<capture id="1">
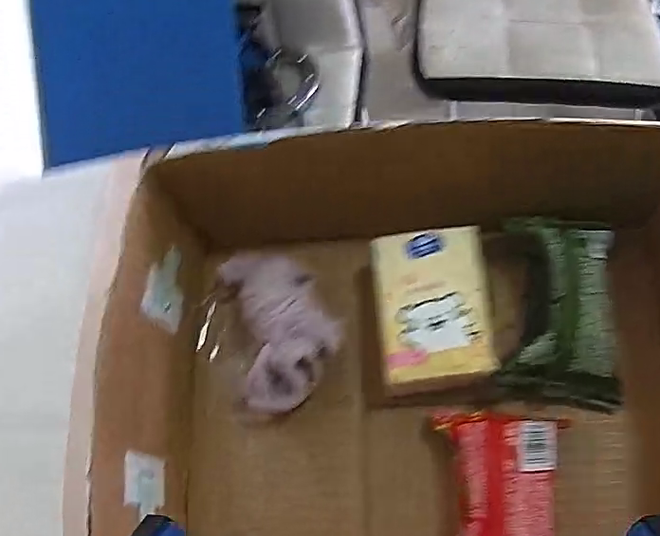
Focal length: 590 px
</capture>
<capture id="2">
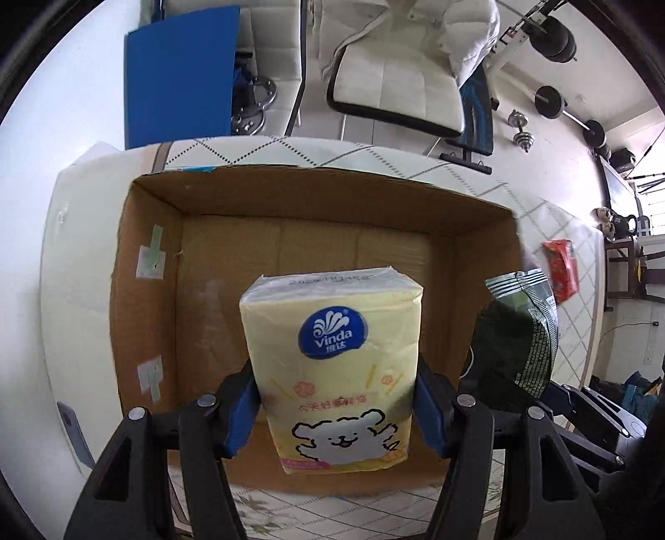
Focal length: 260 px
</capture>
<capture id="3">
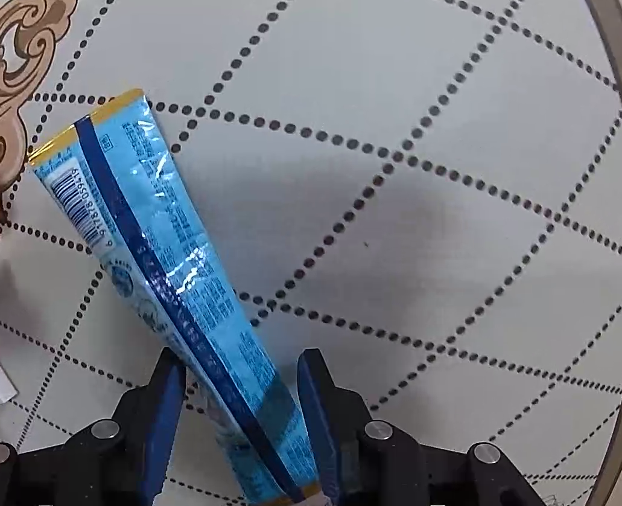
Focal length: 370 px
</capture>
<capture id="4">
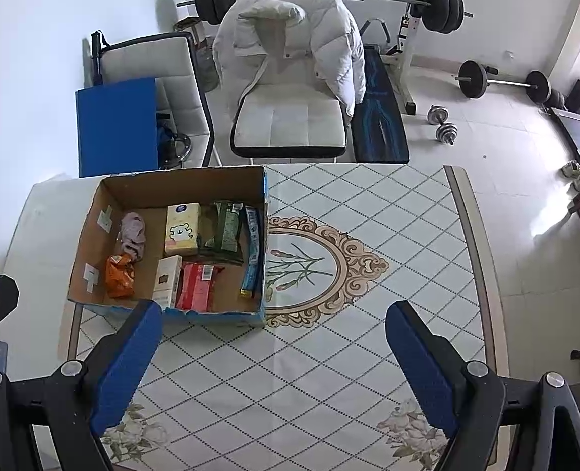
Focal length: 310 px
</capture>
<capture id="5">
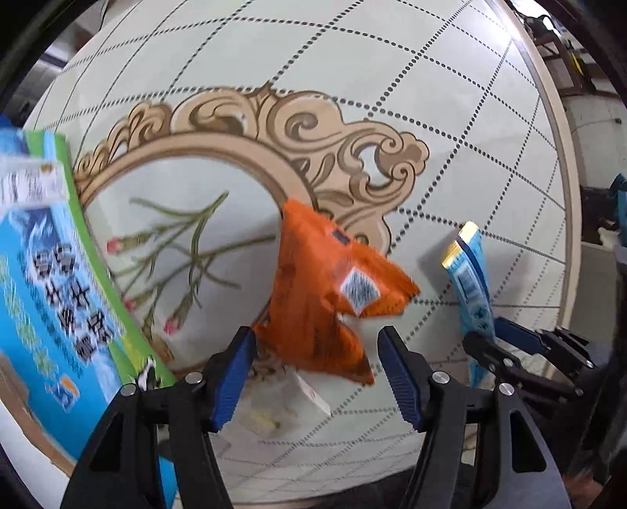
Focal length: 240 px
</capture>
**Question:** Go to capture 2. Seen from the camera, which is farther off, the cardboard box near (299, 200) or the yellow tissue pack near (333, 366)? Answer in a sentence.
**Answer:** The cardboard box sits farther back.

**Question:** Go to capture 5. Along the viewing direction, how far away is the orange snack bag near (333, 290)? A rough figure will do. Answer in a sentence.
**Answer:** That's 97 mm.

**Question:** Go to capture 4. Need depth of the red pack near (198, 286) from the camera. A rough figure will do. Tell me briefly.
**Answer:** Maybe 499 mm.

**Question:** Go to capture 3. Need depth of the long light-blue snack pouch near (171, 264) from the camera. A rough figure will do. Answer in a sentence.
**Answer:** That's 103 mm.

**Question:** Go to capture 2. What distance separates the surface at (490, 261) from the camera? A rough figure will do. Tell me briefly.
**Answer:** 217 mm, roughly.

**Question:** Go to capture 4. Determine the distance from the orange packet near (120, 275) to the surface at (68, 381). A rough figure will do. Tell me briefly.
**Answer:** Somewhere around 489 mm.

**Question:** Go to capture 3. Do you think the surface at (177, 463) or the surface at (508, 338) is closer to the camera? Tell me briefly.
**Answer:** The surface at (508, 338), by the look of it.

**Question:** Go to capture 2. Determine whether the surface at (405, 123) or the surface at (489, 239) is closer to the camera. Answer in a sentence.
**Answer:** It looks like the surface at (489, 239) is nearer.

